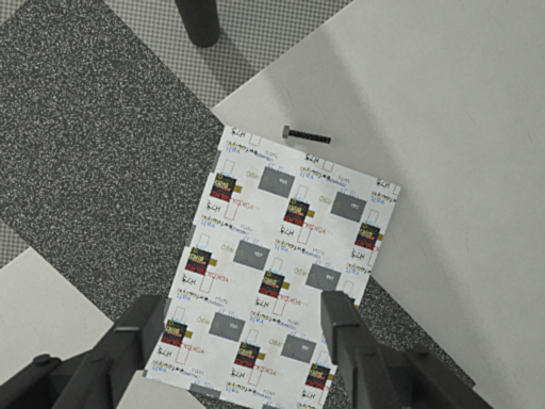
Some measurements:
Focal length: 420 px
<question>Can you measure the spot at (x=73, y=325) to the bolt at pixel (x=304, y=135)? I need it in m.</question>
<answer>about 0.331 m</answer>
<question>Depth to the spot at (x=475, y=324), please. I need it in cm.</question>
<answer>about 49.8 cm</answer>
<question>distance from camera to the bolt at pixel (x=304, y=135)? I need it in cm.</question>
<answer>about 45.8 cm</answer>
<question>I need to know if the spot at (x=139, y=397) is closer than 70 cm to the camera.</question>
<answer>yes</answer>
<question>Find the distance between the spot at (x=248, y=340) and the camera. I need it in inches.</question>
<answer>about 18.7 in</answer>
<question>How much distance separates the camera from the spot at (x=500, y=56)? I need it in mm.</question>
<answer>about 477 mm</answer>
